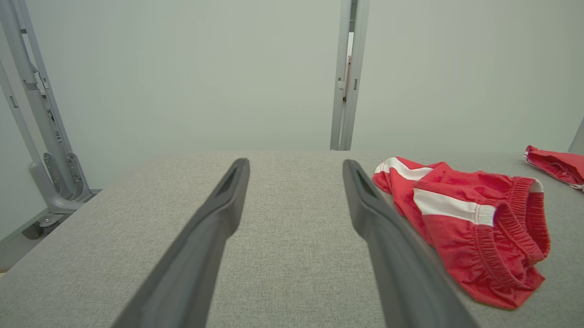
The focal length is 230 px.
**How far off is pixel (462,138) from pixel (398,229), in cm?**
101.6 cm

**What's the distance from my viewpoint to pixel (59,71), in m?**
0.734 m

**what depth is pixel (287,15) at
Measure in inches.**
27.1 in

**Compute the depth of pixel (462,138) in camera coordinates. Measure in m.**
0.872 m

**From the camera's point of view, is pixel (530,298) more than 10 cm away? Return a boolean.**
True

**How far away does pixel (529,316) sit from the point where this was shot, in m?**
0.217 m

